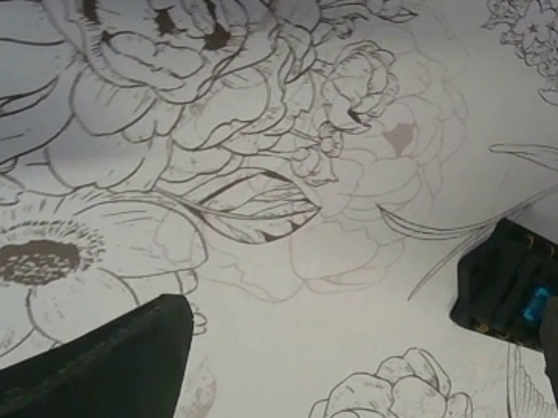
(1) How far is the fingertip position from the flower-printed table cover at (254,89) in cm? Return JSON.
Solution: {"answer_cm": 8.6}
